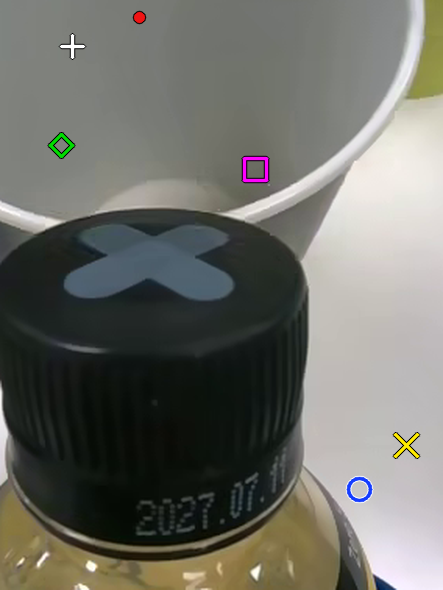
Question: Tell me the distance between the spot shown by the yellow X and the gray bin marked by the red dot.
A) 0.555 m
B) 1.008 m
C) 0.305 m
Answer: C

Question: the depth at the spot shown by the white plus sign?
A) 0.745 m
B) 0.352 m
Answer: B

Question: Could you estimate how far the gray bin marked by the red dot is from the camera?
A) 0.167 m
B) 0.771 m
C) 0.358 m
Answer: C

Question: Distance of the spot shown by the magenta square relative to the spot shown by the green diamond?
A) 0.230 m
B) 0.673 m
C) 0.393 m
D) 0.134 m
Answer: D

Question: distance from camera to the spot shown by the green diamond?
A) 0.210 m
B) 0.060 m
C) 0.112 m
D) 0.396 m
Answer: D

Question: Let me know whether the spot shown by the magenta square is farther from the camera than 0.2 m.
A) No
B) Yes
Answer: B

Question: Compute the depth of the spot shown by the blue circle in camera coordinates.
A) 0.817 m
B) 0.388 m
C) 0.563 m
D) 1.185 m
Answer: B

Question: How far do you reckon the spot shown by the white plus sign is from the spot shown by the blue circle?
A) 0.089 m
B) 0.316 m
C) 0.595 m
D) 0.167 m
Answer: B

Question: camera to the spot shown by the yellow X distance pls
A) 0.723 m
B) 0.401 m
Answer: B

